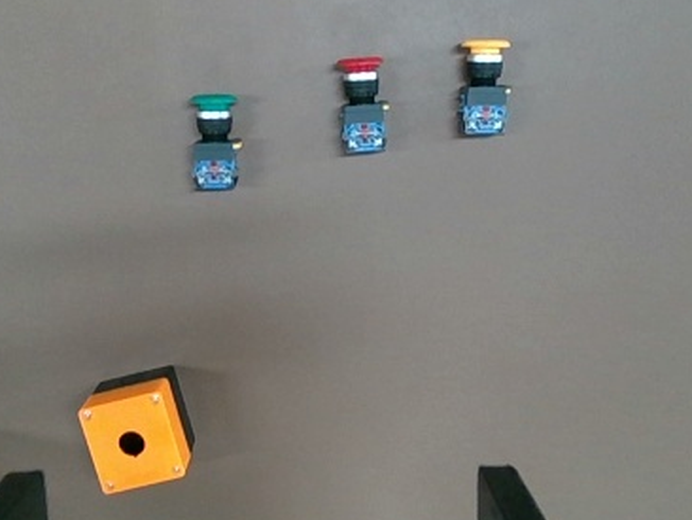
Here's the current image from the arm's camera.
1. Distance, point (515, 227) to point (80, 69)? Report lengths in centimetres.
~39.7 cm
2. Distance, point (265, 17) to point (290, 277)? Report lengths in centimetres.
~22.2 cm
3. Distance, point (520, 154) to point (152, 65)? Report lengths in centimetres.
~32.3 cm
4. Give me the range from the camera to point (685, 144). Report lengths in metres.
~0.636 m
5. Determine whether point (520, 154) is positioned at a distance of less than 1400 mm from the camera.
yes
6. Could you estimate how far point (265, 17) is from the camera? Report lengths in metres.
~0.596 m
